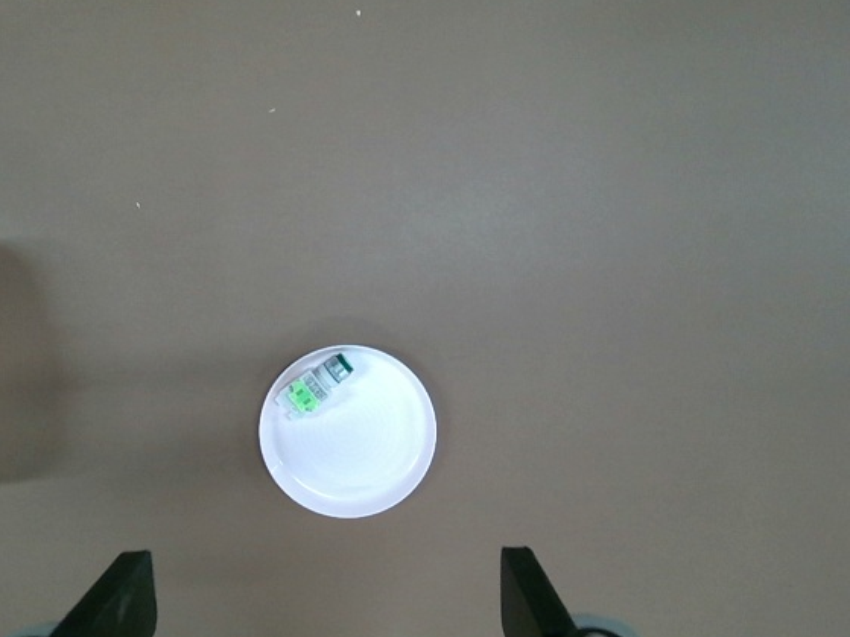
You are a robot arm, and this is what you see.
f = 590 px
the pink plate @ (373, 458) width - 0.186 m
